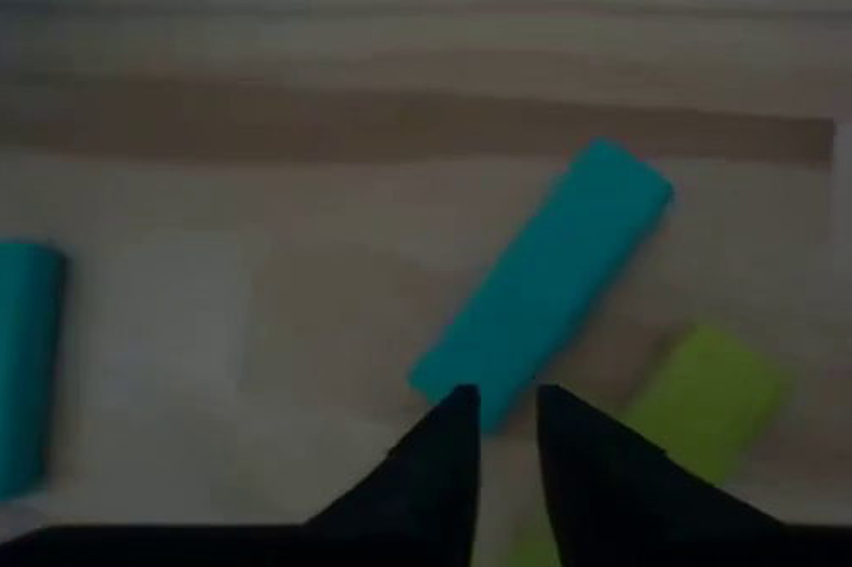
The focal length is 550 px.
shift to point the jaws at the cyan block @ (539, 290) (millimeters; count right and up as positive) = (9, 13)
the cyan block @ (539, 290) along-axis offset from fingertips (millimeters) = 30
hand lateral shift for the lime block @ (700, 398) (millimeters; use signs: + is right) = 45
